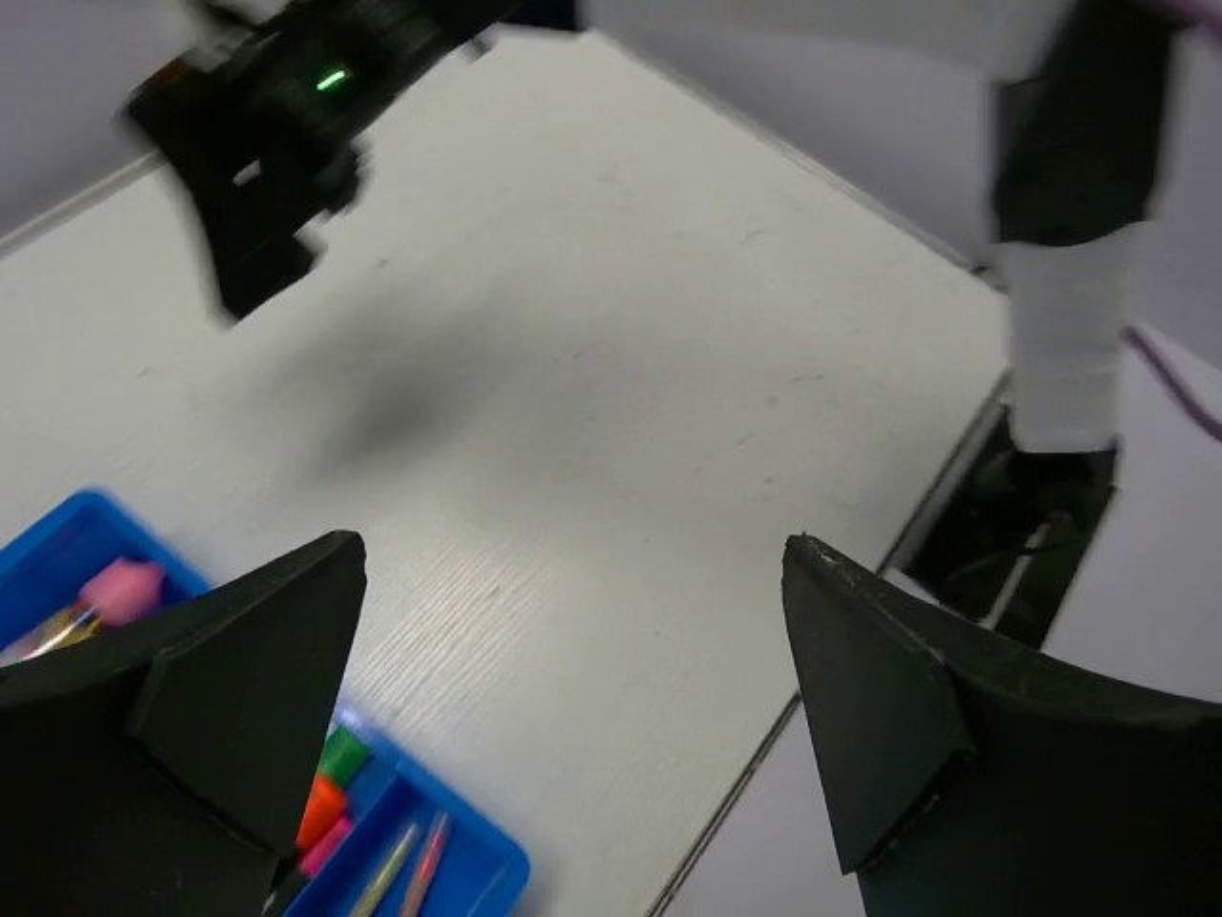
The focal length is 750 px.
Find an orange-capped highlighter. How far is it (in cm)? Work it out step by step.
Position in the image: (329, 801)
Edges: (314, 844), (333, 782)
Size in the image = sqrt((333 - 314)^2 + (844 - 782)^2) = 65 px
True size ≈ 3.7 cm
Depth = focal length * true size / size in the image = 750 * 3.7 / 65 = 42.7 cm
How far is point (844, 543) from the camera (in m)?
0.588
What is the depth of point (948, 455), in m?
0.635
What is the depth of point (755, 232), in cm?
71.7
